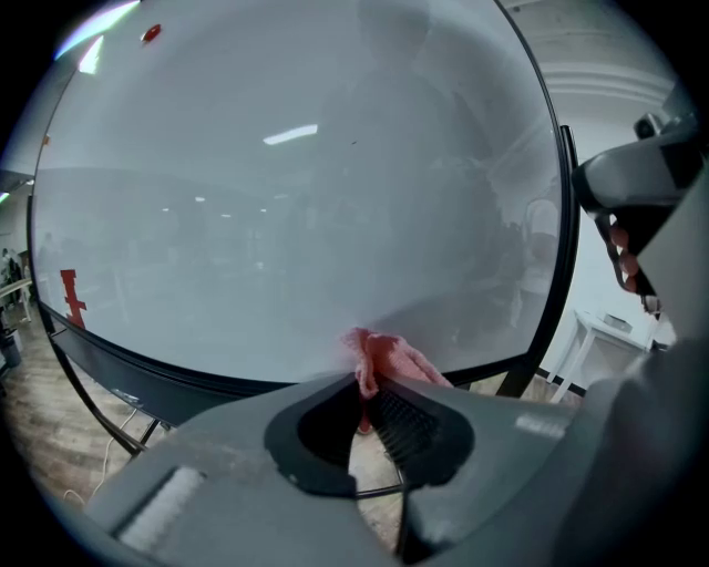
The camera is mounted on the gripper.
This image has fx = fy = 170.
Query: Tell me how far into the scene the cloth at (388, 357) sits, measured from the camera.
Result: 4.2 in
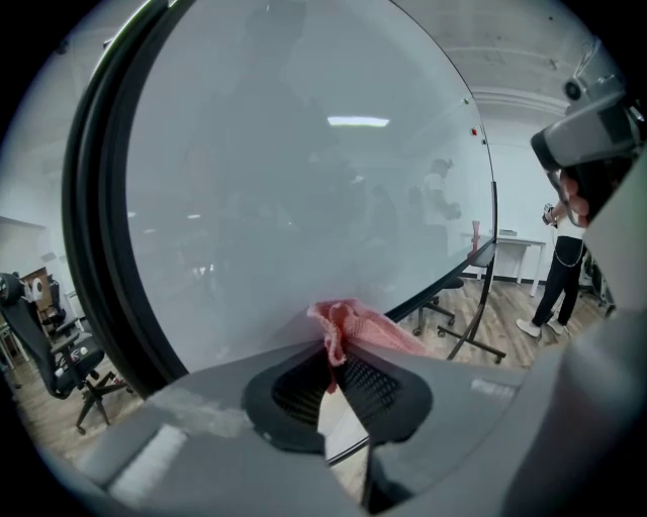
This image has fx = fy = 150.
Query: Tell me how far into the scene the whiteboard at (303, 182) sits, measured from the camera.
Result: 3.4 in
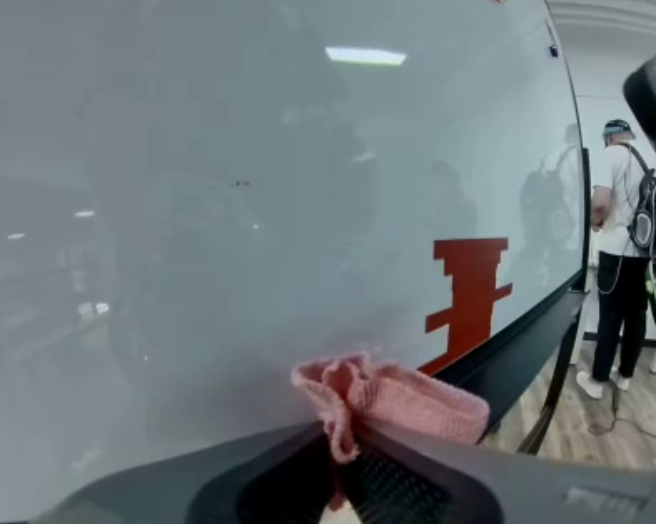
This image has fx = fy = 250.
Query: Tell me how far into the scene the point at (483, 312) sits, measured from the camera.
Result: 6.8 in
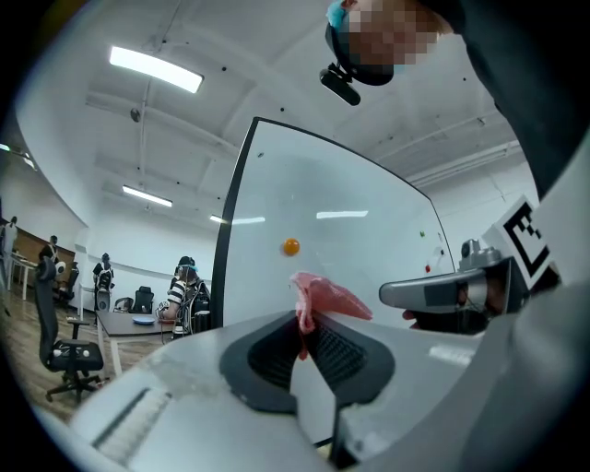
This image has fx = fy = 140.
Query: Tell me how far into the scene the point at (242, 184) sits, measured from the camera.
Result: 10.8 in
